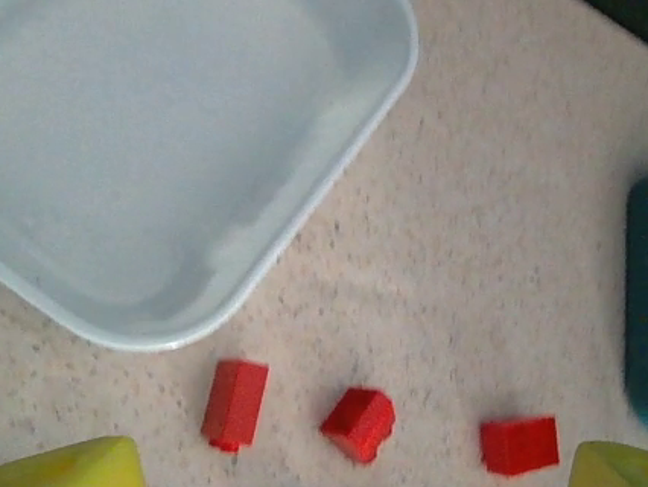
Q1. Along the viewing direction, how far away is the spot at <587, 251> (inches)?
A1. Roughly 18.1 in

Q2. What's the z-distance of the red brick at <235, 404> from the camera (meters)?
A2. Roughly 0.277 m

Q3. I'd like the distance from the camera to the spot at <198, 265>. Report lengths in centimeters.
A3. Roughly 30.6 cm

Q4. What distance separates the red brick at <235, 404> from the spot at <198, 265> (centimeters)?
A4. Roughly 7.3 cm

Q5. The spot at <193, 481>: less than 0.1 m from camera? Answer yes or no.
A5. No

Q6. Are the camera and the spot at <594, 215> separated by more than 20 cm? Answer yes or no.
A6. Yes

